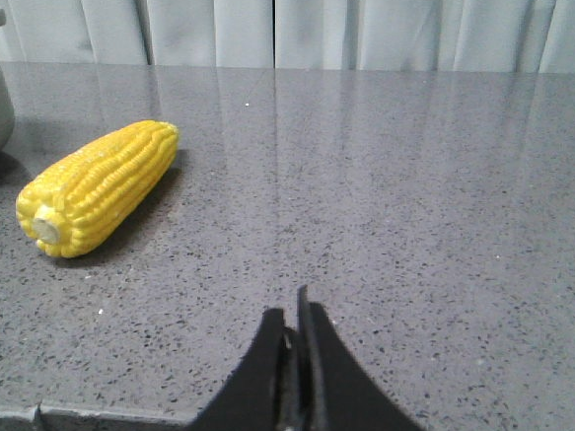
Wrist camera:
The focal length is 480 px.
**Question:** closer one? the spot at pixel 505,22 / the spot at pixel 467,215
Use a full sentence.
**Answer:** Comparing the spot at pixel 505,22 and the spot at pixel 467,215, the smaller distance from the camera belongs to the spot at pixel 467,215.

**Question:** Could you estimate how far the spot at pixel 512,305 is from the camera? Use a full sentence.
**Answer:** The distance from the camera to the spot at pixel 512,305 is 250 mm.

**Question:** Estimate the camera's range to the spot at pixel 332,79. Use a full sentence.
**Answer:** From the lens, the spot at pixel 332,79 is about 691 mm away.

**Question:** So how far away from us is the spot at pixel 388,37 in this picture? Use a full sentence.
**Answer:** The spot at pixel 388,37 has a depth from the camera of 717 mm.

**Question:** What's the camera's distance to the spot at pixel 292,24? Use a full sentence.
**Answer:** The spot at pixel 292,24 lies at roughly 723 mm from the camera.

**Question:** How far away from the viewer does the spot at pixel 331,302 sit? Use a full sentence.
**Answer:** From the viewpoint of this photo, the spot at pixel 331,302 is 251 mm away.

